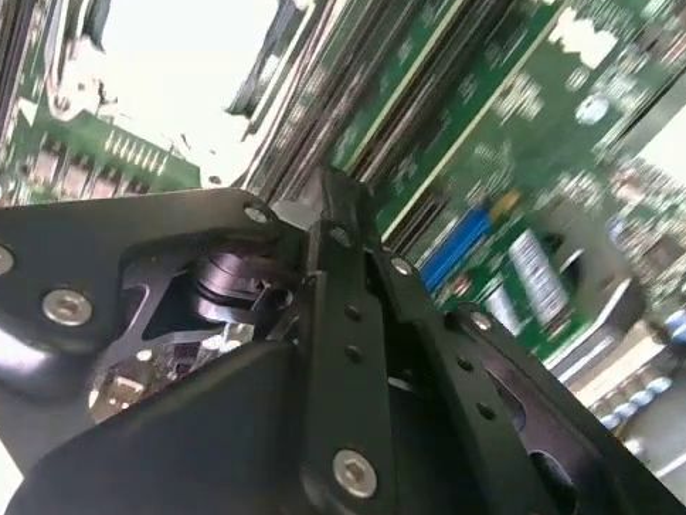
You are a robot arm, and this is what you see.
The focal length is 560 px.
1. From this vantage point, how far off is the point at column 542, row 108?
17.9 cm.
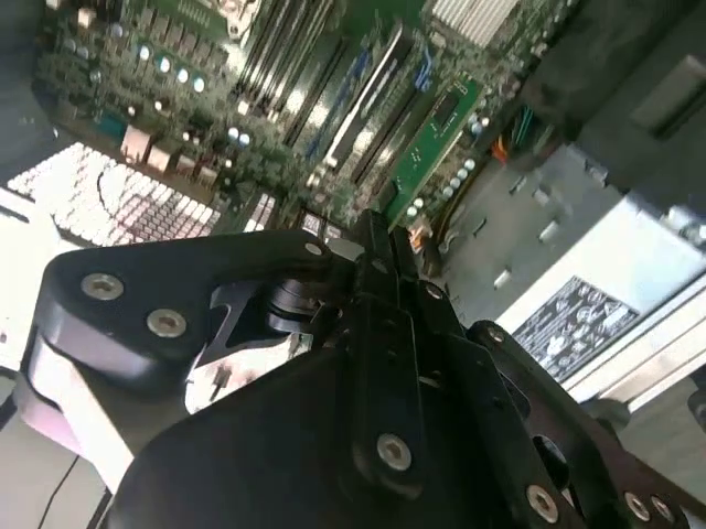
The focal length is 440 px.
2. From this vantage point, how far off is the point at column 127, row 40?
30.6 cm.
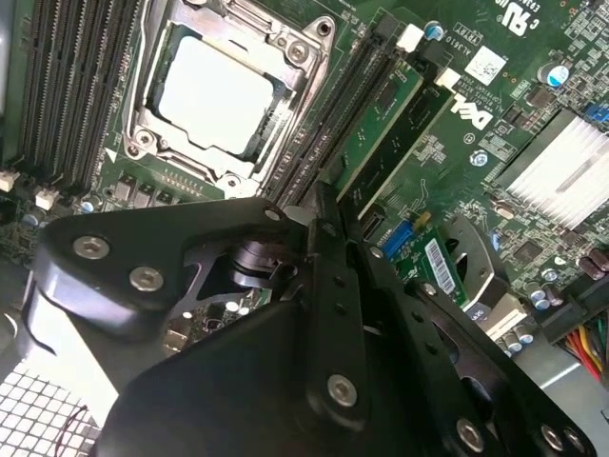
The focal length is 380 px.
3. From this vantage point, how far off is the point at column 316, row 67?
16.1 cm.
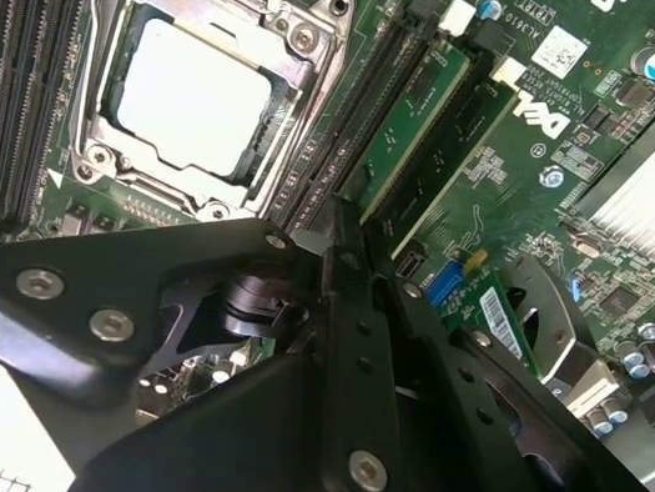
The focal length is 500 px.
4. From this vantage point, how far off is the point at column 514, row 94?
13.4 cm.
